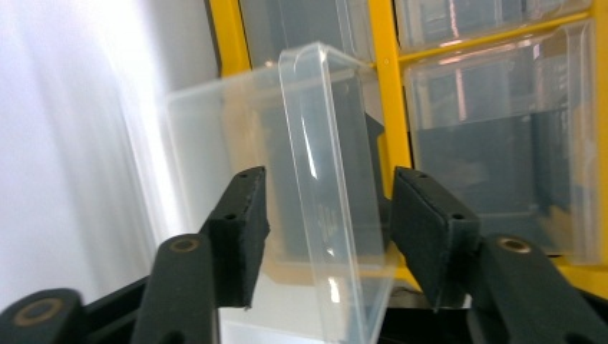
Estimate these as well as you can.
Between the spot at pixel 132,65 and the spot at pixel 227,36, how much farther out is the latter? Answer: The camera's distance to the spot at pixel 227,36 is greater than its distance to the spot at pixel 132,65 by 48 mm.
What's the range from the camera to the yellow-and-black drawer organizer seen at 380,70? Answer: In camera coordinates, the yellow-and-black drawer organizer seen at 380,70 has a depth of 174 mm.
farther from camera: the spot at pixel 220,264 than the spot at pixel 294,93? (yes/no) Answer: no
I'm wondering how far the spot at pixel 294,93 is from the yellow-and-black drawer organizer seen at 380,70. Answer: Between the yellow-and-black drawer organizer seen at 380,70 and the spot at pixel 294,93, the distance is 92 mm.
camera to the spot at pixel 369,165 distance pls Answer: The depth of the spot at pixel 369,165 is 176 mm.
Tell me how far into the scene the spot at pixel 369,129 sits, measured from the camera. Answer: The camera's distance to the spot at pixel 369,129 comes out to 183 mm.
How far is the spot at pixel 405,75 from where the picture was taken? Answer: Relative to the camera, the spot at pixel 405,75 sits at a depth of 175 mm.
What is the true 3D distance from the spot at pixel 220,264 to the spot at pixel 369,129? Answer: distance from the spot at pixel 220,264 to the spot at pixel 369,129 is roughly 132 mm
